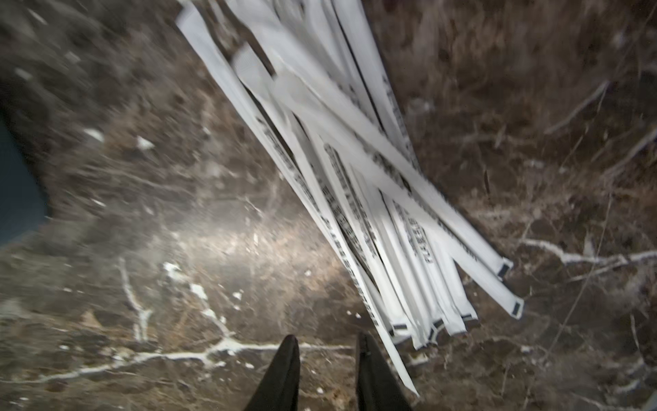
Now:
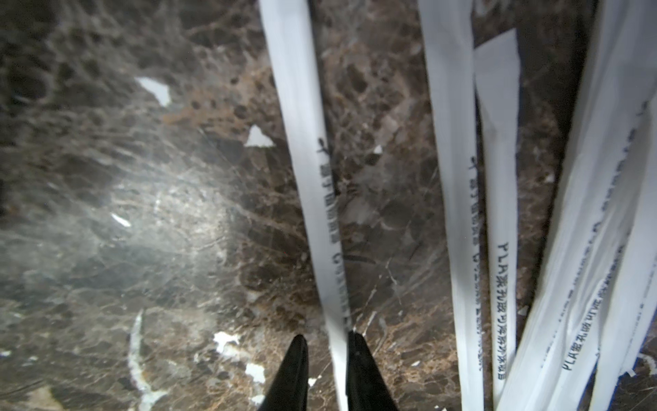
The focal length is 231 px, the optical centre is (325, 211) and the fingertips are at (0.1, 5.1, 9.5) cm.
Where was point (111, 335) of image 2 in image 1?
[112, 272]
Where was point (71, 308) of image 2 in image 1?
[89, 257]
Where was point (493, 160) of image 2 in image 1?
[273, 115]
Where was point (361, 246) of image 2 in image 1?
[224, 189]
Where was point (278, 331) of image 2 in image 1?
[199, 257]
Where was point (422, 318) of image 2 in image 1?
[291, 233]
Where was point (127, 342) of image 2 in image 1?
[120, 276]
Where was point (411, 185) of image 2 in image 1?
[235, 145]
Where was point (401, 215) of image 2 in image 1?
[239, 165]
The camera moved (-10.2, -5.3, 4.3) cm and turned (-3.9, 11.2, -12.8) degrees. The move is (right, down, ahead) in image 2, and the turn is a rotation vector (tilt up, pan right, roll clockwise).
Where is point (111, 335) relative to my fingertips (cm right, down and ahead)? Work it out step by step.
Same point in image 1: (112, 272)
Lens distortion: small
With the camera's turn undone = (112, 272) rotated by (3.9, -11.2, 12.8) degrees = (2, 203)
Disparity in y = 203 - 335 = -132 px
Pixels from centre = 203 - 211 = -8 px
Depth = (focal length * move down - pixels from centre * move ahead) / disparity = (231 * (-5.3) - (-8) * 4.3) / (-132) = (-1224.3 - (-34.4)) / (-132) = -1189.9 / (-132) = 9.0 cm
Right of the camera: about -8.4 cm
Down from the camera: about 4.5 cm
Offset = (right, down, depth) - fingertips = (-8.4, 4.5, 9.0) - (0.1, 5.1, 9.5) = (-8.5, -0.6, -0.5) cm
Between the fingers? no
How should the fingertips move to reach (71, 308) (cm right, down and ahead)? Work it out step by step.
Same point in image 1: (89, 257)
Lens distortion: small
With the camera's turn undone = (89, 257) rotated by (3.9, -11.2, 12.8) degrees = (-31, 178)
Disparity in y = 178 - 308 = -130 px
Pixels from centre = 178 - 211 = -33 px
Depth = (focal length * move down - pixels from centre * move ahead) / disparity = (231 * (-5.3) - (-33) * 4.3) / (-130) = (-1224.3 - (-141.9)) / (-130) = -1082.4 / (-130) = 8.3 cm
Right of the camera: about -9.2 cm
Down from the camera: about 3.3 cm
Offset = (right, down, depth) - fingertips = (-9.2, 3.3, 8.3) - (0.1, 5.1, 9.5) = (-9.3, -1.8, -1.2) cm
Between the fingers? no
